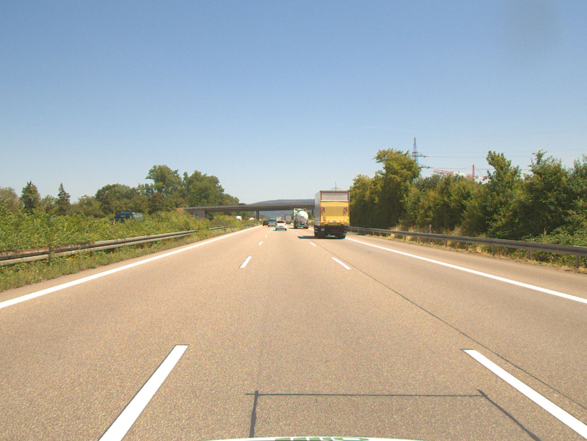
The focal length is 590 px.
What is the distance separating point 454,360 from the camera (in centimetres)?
662

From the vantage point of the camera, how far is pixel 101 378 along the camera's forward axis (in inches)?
224

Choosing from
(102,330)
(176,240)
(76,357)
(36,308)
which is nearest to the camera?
(76,357)

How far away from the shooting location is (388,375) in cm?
590

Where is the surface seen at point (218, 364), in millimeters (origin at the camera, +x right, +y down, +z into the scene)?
(-796, 1450, 6294)

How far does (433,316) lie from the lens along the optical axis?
967 cm

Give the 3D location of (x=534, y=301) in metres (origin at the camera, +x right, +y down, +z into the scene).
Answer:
(4.71, 1.50, 11.62)

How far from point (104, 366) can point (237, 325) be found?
2.74 metres

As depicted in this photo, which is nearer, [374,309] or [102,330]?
[102,330]

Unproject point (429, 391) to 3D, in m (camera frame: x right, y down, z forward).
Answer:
(1.23, 1.46, 5.36)

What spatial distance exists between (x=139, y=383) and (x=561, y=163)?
31.6 meters

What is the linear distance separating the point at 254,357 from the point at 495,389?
2585mm

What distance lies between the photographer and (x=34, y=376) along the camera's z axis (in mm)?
5672

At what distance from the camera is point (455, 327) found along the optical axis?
340 inches

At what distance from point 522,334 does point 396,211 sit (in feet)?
190

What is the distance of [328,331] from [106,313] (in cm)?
373

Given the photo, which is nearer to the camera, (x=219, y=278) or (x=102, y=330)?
(x=102, y=330)

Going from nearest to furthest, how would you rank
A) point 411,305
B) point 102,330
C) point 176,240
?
point 102,330
point 411,305
point 176,240

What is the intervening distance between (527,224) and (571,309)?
2129cm

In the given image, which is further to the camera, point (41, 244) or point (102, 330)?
point (41, 244)

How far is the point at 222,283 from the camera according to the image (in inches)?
563

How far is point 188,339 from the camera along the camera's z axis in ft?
24.6

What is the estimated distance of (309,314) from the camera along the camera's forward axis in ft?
32.2
